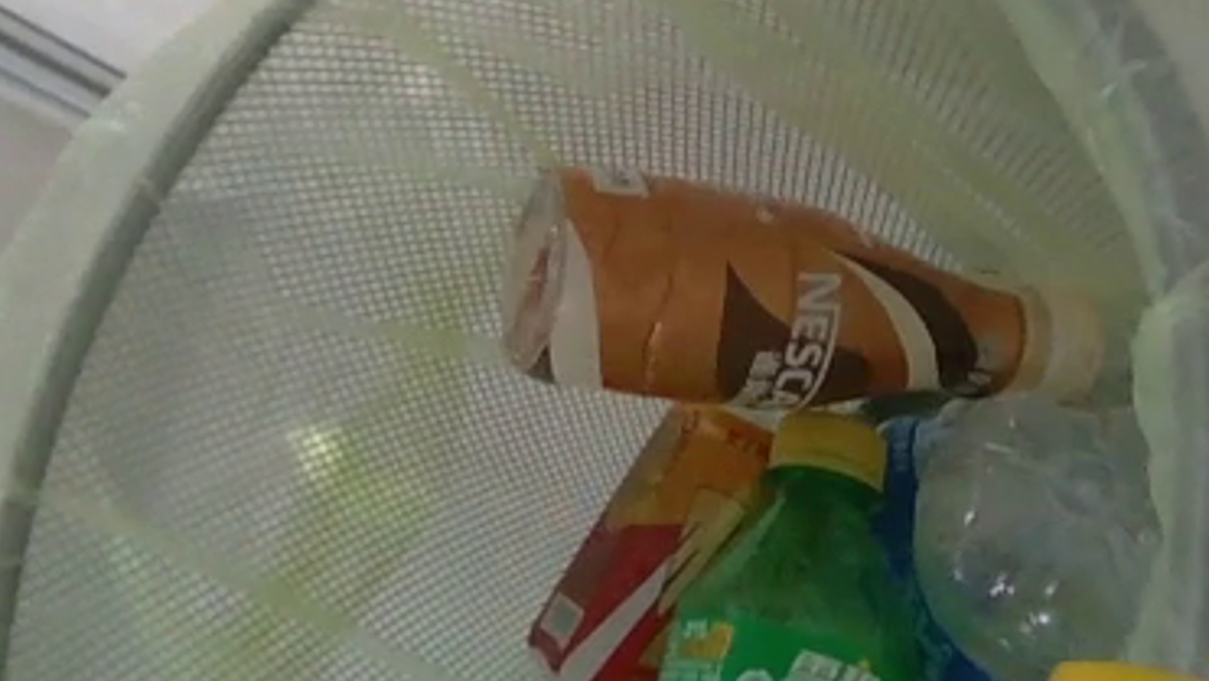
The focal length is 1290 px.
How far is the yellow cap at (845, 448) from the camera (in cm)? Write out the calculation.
Real size ≈ 2.7 cm
Edges: (778, 433), (883, 457)
Apparent size = sqrt((883 - 778)^2 + (457 - 433)^2) = 108 px
Distance from the camera = focal length * real size / apparent size = 1290 * 2.7 / 108 = 32.3 cm
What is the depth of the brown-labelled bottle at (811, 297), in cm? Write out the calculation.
Real size ≈ 5.3 cm
Edges: (795, 410), (824, 210)
Apparent size = sqrt((824 - 795)^2 + (410 - 210)^2) = 202 px
Distance from the camera = focal length * real size / apparent size = 1290 * 5.3 / 202 = 33.8 cm
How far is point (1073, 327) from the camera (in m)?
0.343
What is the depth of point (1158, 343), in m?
0.136
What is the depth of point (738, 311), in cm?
31.6
